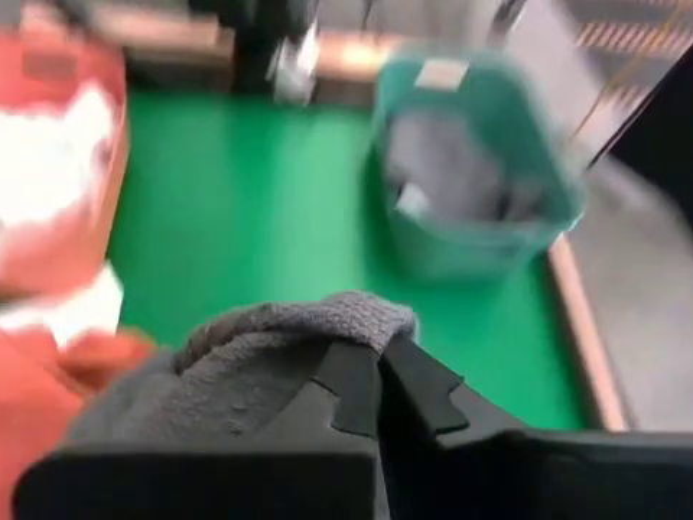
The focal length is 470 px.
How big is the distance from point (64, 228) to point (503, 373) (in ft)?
1.44

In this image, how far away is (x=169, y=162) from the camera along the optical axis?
58.2cm

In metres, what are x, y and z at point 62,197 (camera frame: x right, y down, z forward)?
(-0.266, -0.059, 0.424)

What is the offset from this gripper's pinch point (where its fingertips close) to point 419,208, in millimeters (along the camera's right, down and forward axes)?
(67, -71, 368)

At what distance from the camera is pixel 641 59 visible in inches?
104.57

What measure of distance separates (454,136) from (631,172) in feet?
5.89

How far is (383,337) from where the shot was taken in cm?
9.5

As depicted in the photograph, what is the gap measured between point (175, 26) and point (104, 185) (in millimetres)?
406

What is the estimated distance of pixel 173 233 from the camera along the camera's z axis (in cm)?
52.6

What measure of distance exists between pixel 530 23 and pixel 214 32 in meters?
2.54

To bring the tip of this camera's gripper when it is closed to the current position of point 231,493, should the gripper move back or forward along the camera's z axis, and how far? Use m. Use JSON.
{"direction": "back", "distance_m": 0.074}

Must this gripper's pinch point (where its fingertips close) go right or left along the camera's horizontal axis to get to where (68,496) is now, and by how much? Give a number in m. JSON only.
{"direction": "left", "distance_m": 0.027}

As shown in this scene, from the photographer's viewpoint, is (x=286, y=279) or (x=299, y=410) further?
(x=286, y=279)

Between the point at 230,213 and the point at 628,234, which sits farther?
the point at 628,234

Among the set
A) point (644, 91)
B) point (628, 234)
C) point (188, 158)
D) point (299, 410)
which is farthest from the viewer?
point (644, 91)

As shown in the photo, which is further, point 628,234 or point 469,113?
point 628,234

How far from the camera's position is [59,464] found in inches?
1.32

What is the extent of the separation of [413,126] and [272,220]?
202mm

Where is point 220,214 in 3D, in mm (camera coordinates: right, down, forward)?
(-151, -54, 551)

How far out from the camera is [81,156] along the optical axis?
17.99 inches

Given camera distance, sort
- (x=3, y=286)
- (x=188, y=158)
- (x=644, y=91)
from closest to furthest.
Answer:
1. (x=3, y=286)
2. (x=188, y=158)
3. (x=644, y=91)

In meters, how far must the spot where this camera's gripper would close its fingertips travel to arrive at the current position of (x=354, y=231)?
0.46

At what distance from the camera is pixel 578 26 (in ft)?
9.06

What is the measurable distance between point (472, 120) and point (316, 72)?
250 millimetres

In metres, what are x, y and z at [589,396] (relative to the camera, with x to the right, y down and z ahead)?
(0.248, 0.140, 0.486)

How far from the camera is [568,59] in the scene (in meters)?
2.54

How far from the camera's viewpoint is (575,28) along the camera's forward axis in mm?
2744
